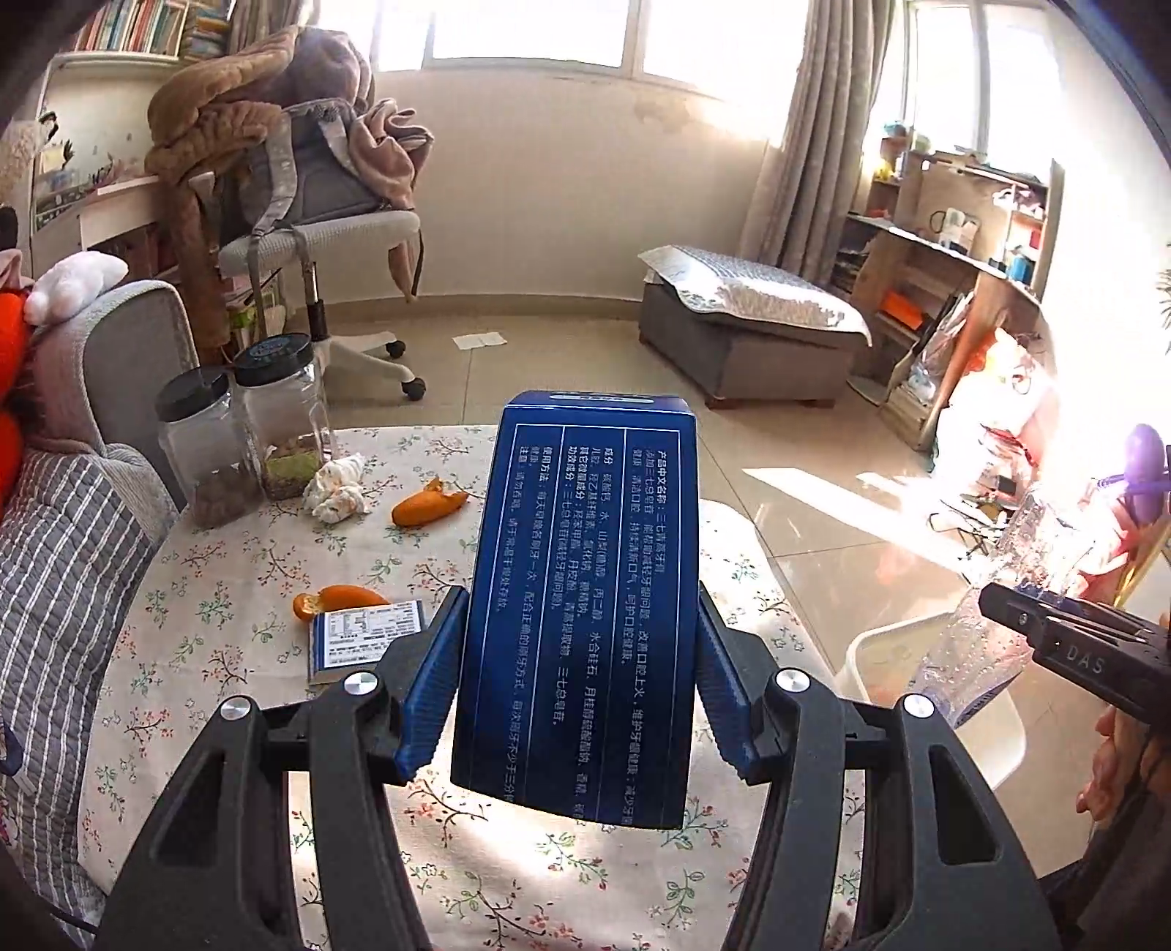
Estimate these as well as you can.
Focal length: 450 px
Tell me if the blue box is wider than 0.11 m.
No.
